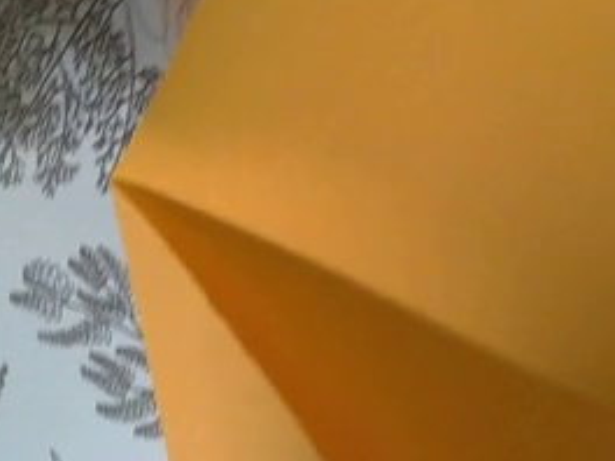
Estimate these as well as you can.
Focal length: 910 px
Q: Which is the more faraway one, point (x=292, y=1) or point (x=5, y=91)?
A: point (x=5, y=91)
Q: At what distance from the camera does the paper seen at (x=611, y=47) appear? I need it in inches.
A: approximately 4.3 in
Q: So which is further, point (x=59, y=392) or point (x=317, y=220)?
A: point (x=59, y=392)
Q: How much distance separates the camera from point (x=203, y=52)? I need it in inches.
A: approximately 5.7 in
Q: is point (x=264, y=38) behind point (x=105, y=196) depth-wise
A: nope
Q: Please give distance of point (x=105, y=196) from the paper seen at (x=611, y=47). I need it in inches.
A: approximately 3.5 in
